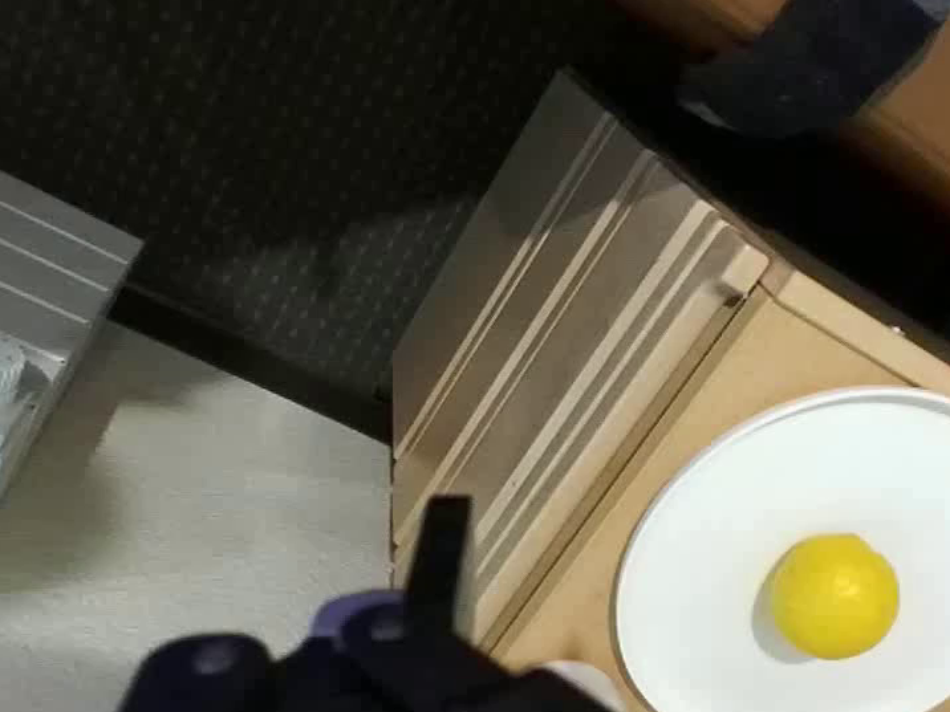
For reaching the yellow fruit near 833,595, does the plate near 840,467 go up or down in the picture?
Answer:
down
If the fingers spread to 140 mm, is the yellow fruit near 833,595 narrow enough for them?
Answer:
yes
Right or left? Which way must the yellow fruit near 833,595 be moved for it to appear horizontally centred in the photo?
Answer:
left
